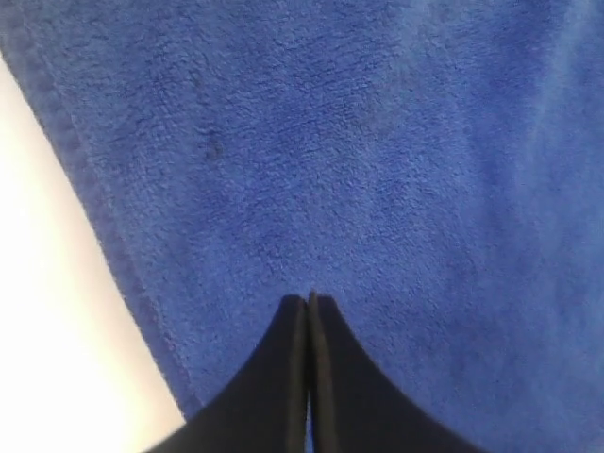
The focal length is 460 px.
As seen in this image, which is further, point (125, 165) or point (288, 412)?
point (125, 165)

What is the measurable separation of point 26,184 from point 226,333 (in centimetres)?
6.9

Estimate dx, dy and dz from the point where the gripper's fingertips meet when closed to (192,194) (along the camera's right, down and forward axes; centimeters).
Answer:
(-3.3, -3.5, 1.5)

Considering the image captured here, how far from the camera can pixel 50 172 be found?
0.126m

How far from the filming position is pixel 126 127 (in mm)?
126

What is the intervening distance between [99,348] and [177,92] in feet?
0.252

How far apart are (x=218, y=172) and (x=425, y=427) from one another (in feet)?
0.303

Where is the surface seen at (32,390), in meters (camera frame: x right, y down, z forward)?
(-0.075, 0.051, 0.131)

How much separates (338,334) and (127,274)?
67 millimetres

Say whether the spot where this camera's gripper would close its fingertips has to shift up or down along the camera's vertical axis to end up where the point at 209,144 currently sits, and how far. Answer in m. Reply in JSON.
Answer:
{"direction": "up", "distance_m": 0.049}

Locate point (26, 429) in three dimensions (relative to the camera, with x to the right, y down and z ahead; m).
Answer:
(-0.077, 0.063, 0.131)

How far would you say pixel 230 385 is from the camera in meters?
0.077

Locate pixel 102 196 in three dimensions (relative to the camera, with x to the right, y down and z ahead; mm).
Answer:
(-53, -2, 126)

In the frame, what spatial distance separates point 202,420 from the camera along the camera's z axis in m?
0.067

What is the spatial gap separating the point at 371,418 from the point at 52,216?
0.336 ft

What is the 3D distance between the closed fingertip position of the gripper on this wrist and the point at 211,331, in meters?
0.034

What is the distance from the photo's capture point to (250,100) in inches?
5.43

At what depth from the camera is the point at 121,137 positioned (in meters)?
0.126

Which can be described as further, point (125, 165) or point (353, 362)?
point (125, 165)

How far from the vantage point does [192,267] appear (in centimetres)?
13.6

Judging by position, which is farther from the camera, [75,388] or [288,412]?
[75,388]

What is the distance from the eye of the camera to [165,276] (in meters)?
0.133

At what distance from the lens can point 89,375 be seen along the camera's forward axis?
0.135m

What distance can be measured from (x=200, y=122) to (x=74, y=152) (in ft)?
0.111
